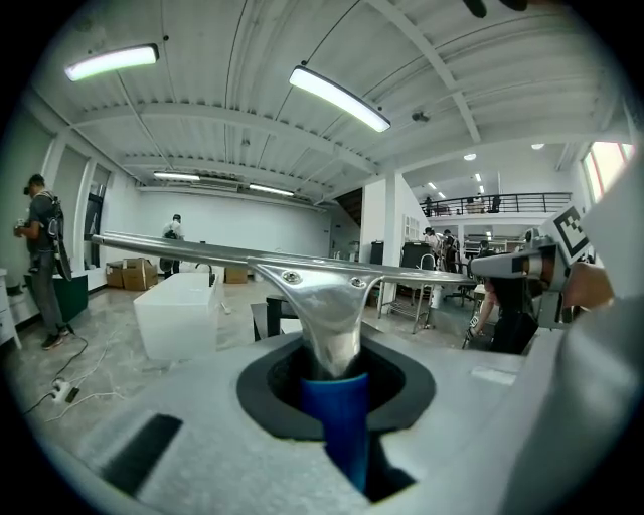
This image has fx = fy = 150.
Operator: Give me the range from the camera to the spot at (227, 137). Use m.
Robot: Approximately 1.968 m
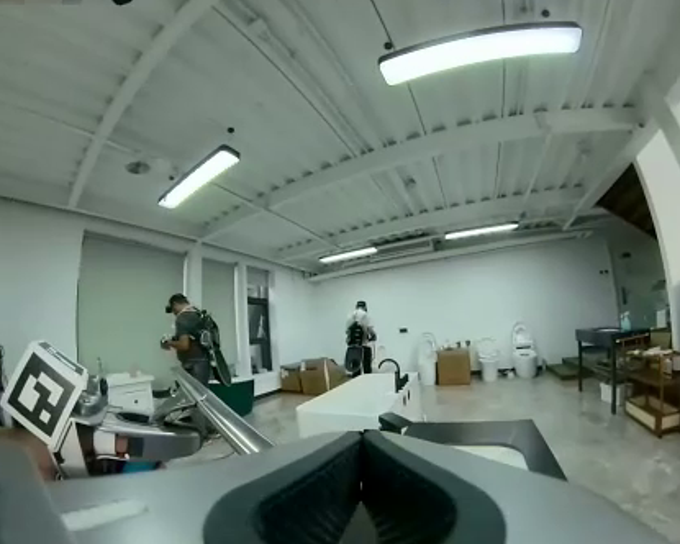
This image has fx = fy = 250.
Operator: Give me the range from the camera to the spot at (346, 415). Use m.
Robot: Approximately 1.548 m
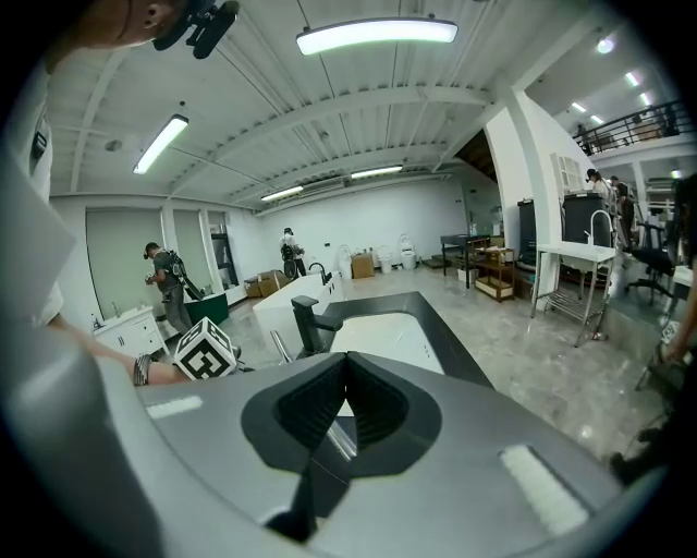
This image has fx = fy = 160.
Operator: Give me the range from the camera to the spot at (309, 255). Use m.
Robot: Approximately 5.169 m
